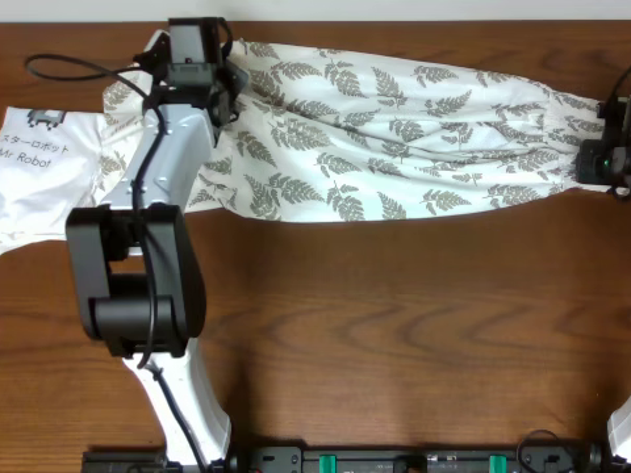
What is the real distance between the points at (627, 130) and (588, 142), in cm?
9.4
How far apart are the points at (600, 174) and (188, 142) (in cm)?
58.9
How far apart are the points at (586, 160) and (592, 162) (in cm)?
0.8
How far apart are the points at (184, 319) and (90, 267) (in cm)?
8.9
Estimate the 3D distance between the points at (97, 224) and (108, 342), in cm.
10.9
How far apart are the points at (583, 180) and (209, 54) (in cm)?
55.5
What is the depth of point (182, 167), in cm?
58.5
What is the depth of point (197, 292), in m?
0.556
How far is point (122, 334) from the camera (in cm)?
52.2
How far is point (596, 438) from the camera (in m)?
0.737
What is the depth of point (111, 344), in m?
0.531
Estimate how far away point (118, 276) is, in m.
0.537
